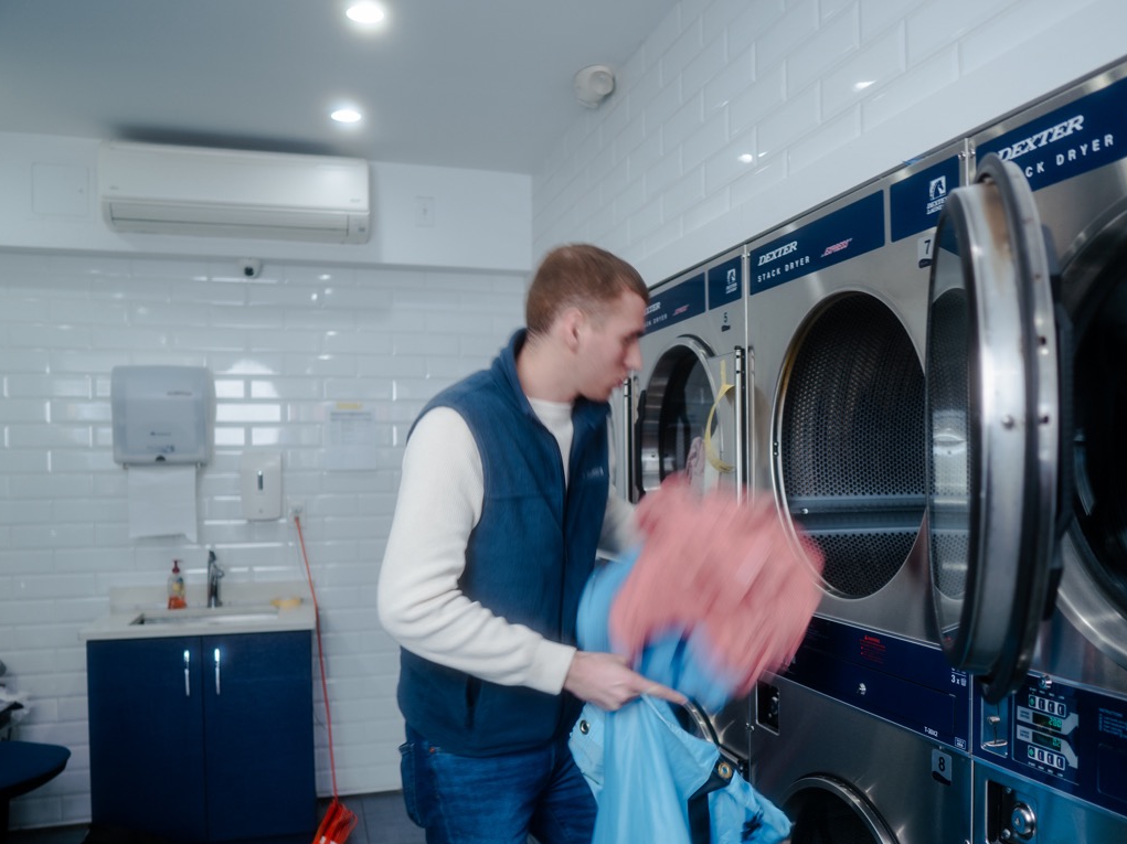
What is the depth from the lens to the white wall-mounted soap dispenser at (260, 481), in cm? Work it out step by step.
Edges: (260, 451), (262, 520)
True size across the line of sight ≈ 31.5 cm
Size in the image = √((262 − 260)² + (520 − 451)²) = 69 px
Focal length ≈ 920 px
Distance = focal length × true size ÷ size in the image = 920 × 31.5 ÷ 69 = 420.0 cm
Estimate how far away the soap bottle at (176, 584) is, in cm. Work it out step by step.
Edges: (175, 559), (176, 609)
True size across the line of sight ≈ 21.9 cm
Size in the image = √((176 − 175)² + (609 − 559)²) = 50 px
Distance = focal length × true size ÷ size in the image = 920 × 21.9 ÷ 50 = 403.0 cm
